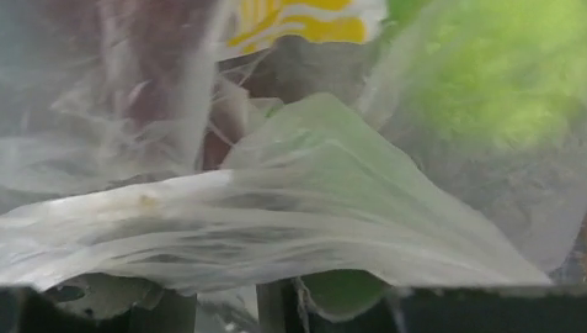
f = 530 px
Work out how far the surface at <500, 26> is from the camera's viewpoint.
0.172 metres
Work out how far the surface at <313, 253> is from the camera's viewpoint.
0.096 metres
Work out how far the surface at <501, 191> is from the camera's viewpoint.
0.187 metres
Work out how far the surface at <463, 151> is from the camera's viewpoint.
0.181 metres
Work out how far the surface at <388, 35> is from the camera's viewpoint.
0.170 metres
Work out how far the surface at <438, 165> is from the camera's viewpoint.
0.182 metres
